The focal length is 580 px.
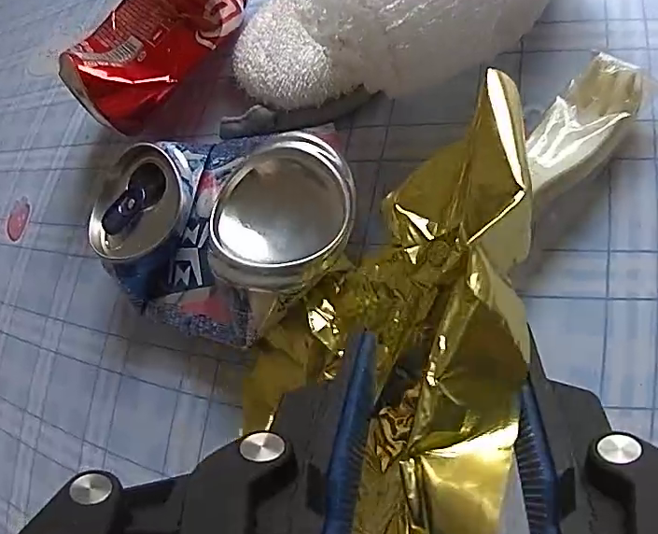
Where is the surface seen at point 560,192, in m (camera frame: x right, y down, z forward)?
(0.074, -0.023, 0.173)

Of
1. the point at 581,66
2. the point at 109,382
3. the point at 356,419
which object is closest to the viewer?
the point at 356,419

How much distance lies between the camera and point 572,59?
197 mm

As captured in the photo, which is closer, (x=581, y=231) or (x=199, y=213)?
(x=581, y=231)

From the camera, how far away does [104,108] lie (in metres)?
0.25

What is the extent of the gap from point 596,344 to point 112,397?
0.20 metres

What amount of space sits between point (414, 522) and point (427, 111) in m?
0.16

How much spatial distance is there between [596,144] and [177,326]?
165 mm

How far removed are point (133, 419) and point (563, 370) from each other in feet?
0.56

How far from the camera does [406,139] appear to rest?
0.22 meters

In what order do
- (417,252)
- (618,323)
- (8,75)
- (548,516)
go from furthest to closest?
(8,75), (618,323), (417,252), (548,516)

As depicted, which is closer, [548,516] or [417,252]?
[548,516]

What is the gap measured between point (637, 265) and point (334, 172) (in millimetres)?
101

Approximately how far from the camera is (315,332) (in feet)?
0.56

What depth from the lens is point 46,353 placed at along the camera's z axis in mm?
267

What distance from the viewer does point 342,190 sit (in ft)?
0.58

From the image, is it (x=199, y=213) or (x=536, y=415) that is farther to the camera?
(x=199, y=213)

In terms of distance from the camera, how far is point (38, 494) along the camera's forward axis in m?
0.24

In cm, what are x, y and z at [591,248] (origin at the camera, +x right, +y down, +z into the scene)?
(8.4, -0.5, 17.2)

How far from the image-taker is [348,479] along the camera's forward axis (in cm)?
8.4

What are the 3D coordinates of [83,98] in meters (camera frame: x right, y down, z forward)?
(-0.121, -0.076, 0.250)

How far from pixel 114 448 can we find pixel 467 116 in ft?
0.66

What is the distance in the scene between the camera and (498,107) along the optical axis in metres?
0.13
